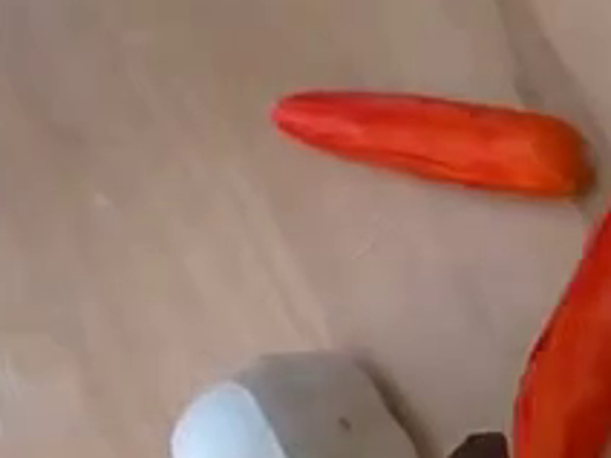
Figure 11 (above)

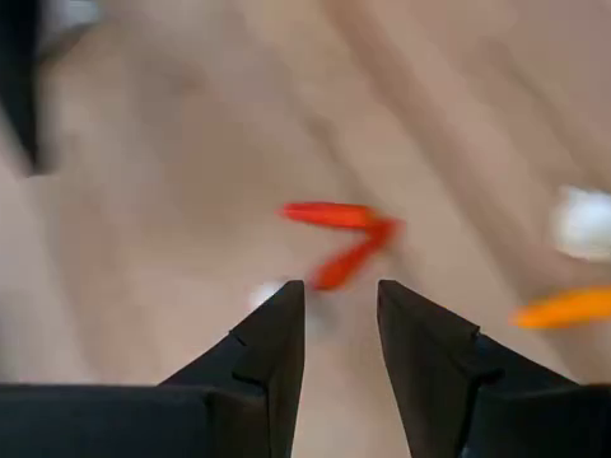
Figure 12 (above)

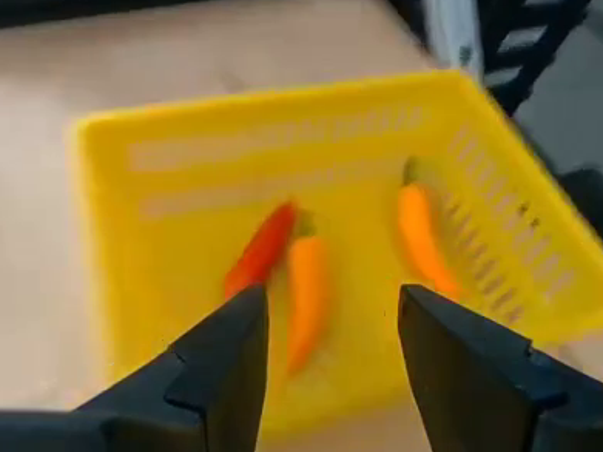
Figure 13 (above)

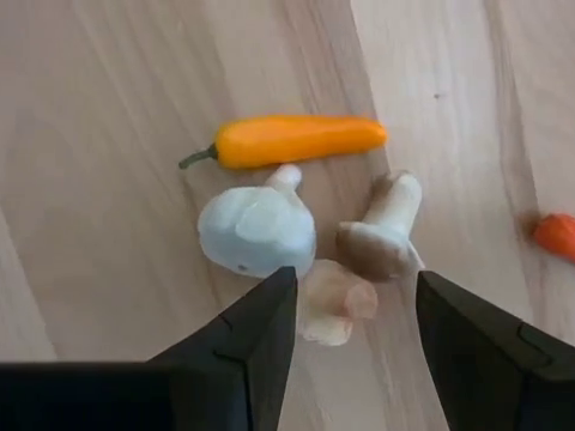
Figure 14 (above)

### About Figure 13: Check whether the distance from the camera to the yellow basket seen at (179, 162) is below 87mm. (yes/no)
No

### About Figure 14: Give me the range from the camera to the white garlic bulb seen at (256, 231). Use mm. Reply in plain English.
Maybe 109mm.

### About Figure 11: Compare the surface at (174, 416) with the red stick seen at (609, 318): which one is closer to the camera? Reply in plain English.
The red stick seen at (609, 318) is closest.

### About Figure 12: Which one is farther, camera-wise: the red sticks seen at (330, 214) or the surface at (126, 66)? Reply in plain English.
Looks like the surface at (126, 66).

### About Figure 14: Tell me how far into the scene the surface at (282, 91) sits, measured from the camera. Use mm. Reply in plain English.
It's 132mm away.

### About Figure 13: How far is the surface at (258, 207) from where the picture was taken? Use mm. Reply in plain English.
That's 212mm.

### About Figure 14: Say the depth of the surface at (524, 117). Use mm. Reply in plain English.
122mm, roughly.

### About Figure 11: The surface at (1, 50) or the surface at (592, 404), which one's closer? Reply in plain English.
The surface at (592, 404) is closer to the camera.

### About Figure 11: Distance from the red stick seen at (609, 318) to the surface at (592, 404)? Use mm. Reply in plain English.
14mm

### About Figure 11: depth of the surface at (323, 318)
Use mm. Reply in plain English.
About 164mm from the camera.

